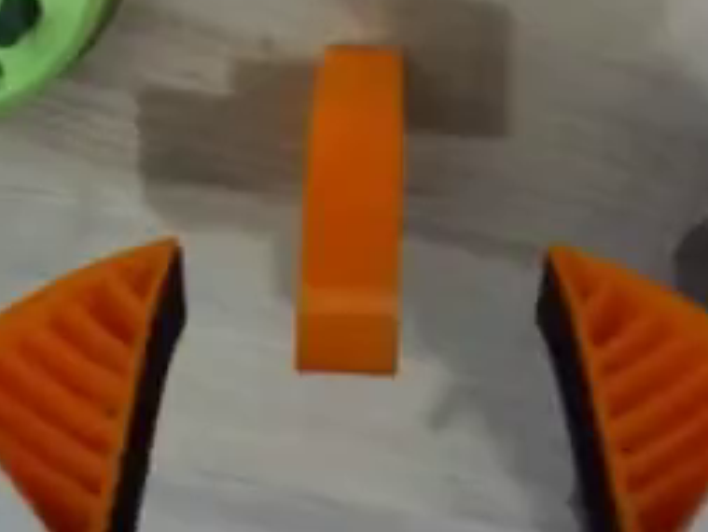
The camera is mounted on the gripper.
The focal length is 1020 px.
14 cm: is the spot at pixel column 421, row 35 farther than that from the camera? Yes.
Tell me the distance from the viewpoint to the spot at pixel column 558, row 194. Measure in centimetres. Answer in a sentence. The distance between the lens and the spot at pixel column 558, row 194 is 28 cm.
Work out how far the spot at pixel column 493, row 119 is from the camera's viewpoint. Measure in centimetres. Answer in a sentence. Seen from the camera, the spot at pixel column 493, row 119 lies at a depth of 27 cm.
How far from the camera would you say the spot at pixel column 544, row 365 is? Measure in centimetres. Answer in a sentence. The z-distance from the camera to the spot at pixel column 544, row 365 is 30 cm.
So how far is the spot at pixel column 421, row 35 from the spot at pixel column 544, row 365? Measure in centimetres. Answer in a sentence. Between the spot at pixel column 421, row 35 and the spot at pixel column 544, row 365, the distance is 11 cm.
